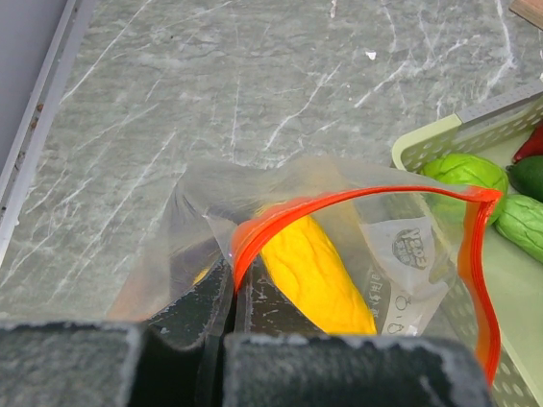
(1) Compute the depth of pixel (485, 89) in camera coordinates. Use centimeters.
Solution: Around 43.2 cm.
(2) Along the viewing direction, how far away is pixel (54, 222)? Use centimeters.
Solution: Around 38.4 cm.
(3) How much farther than pixel (104, 223) is pixel (96, 9) from the camera? Use centimeters.
Solution: Around 9.3 cm.
